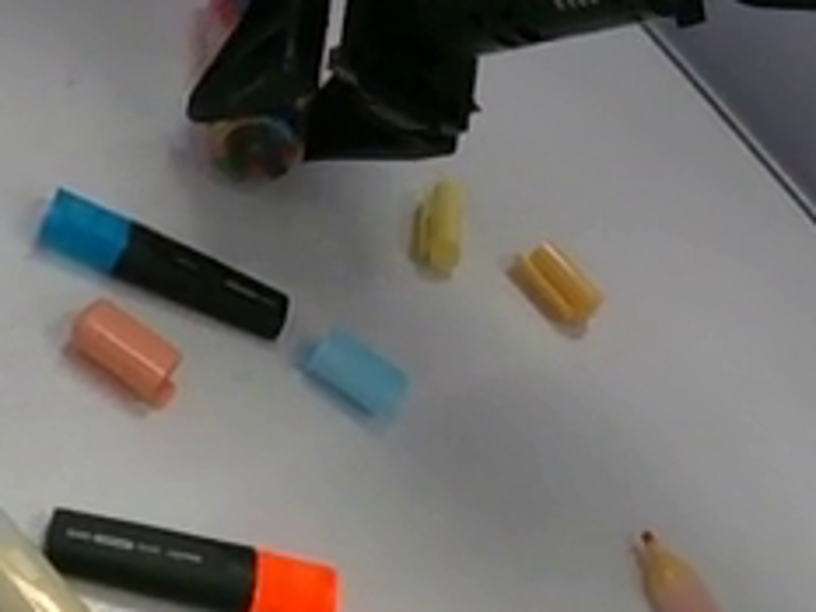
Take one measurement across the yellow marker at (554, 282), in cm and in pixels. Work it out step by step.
Actual size ≈ 4.3 cm
Opposite edges: (526, 255), (591, 319)
Apparent size = sqrt((591 - 526)^2 + (319 - 255)^2) = 91 px
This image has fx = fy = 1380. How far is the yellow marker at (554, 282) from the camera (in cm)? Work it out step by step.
Depth = focal length * actual size / apparent size = 1380 * 4.3 / 91 = 65.2 cm
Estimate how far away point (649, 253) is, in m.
0.715
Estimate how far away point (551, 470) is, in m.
0.595
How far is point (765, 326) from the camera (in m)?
0.724
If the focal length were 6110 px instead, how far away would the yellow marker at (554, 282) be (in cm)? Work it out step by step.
Depth = focal length * actual size / apparent size = 6110 * 4.3 / 91 = 288.7 cm
